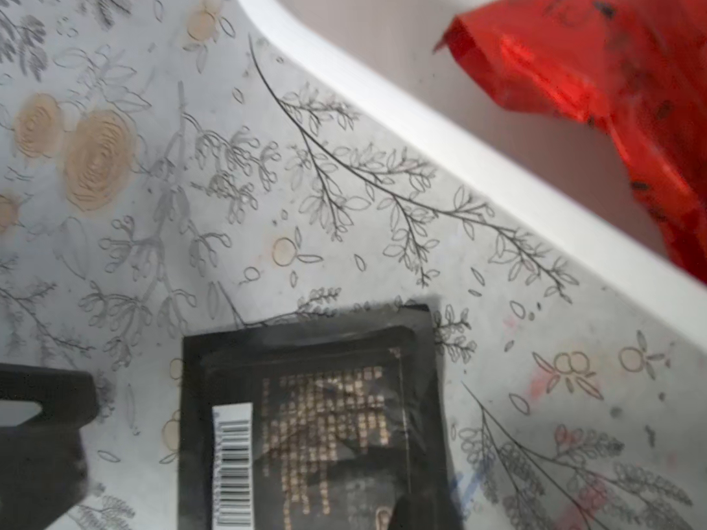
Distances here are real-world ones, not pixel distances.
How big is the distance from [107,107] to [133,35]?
0.030 metres

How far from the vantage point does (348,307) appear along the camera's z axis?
0.456ft

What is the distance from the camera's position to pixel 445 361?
0.406 ft

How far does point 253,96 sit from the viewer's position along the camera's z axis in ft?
0.544

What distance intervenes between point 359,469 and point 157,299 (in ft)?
0.315

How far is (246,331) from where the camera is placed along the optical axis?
153mm

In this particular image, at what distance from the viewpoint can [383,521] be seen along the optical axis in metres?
0.122

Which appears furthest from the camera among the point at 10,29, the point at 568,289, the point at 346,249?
the point at 10,29

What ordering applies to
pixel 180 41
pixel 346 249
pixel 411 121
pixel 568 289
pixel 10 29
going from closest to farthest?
pixel 411 121
pixel 568 289
pixel 346 249
pixel 180 41
pixel 10 29

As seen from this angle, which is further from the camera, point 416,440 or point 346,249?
point 346,249

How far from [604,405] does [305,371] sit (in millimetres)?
86

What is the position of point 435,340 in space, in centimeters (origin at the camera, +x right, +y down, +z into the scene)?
(2.5, 2.1, 12.6)

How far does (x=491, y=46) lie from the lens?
88 mm

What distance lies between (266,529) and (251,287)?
7.0 cm

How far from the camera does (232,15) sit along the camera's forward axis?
0.576ft

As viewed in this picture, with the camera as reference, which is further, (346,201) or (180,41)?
(180,41)

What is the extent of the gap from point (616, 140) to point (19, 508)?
0.144m

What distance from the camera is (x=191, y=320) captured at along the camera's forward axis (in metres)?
0.164

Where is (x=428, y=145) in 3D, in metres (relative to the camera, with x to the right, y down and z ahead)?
(0.011, -0.016, 0.063)

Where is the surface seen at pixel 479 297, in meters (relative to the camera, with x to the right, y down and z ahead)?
(0.037, 0.009, 0.121)

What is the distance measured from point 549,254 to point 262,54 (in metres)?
0.122

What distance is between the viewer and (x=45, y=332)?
0.194 metres
